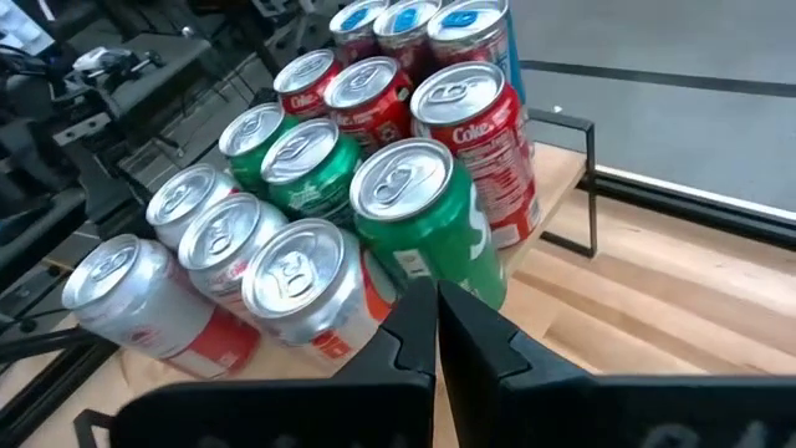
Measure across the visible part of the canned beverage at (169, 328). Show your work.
Actual size ≈ 12.3 cm
Endpoints: (89, 256), (221, 375)
Size in pixels = sqrt((221 - 89)^2 + (375 - 256)^2) = 178 px
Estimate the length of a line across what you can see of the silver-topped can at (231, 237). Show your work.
Actual size ≈ 6.2 cm
Endpoints: (210, 296), (247, 195)
Size in pixels = sqrt((247 - 210)^2 + (296 - 195)^2) = 108 px
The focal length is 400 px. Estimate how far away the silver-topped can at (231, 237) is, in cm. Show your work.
Depth = focal length * actual size / size in pixels = 400 * 6.2 / 108 = 23.0 cm
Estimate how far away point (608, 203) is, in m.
0.462
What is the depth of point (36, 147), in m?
0.322
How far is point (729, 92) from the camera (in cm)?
152.0
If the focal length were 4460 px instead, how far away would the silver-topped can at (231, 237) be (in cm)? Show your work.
Depth = focal length * actual size / size in pixels = 4460 * 6.2 / 108 = 256.0 cm
